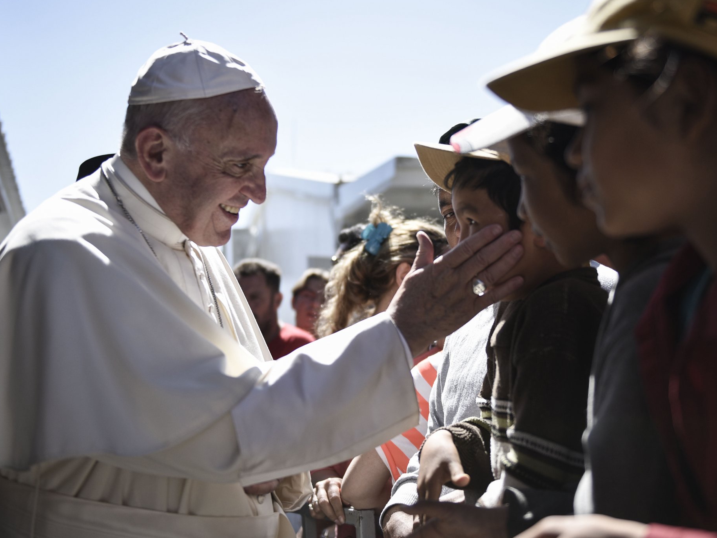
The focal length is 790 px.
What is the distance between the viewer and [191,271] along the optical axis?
322 cm

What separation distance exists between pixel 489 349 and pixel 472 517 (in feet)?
2.30

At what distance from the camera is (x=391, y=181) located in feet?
38.4

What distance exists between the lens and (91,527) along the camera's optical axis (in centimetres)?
245

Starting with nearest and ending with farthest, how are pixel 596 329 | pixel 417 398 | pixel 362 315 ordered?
pixel 596 329 → pixel 417 398 → pixel 362 315

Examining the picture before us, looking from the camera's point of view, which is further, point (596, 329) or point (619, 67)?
point (596, 329)

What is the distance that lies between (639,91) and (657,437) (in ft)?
1.80

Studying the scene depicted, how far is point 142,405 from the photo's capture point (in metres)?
2.34

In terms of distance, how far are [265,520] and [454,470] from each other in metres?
0.99

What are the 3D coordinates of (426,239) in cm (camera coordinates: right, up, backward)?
(21, 9, -246)

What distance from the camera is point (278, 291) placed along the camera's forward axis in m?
7.65

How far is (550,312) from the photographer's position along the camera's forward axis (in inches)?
72.9

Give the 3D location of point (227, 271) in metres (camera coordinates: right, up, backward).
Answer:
(-0.58, -0.01, -3.55)

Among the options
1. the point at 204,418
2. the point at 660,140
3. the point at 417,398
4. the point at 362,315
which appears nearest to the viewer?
the point at 660,140

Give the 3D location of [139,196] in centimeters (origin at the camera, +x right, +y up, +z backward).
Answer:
(-83, 28, -306)

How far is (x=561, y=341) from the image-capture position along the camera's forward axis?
5.84 ft

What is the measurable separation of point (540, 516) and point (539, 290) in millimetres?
599

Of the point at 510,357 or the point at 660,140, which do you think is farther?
the point at 510,357

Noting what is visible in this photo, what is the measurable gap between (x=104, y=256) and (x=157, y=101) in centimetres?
80

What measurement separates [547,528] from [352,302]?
3.70 m

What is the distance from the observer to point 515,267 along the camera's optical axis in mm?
2167

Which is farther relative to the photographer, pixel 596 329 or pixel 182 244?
pixel 182 244

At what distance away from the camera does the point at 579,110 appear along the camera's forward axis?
5.00ft
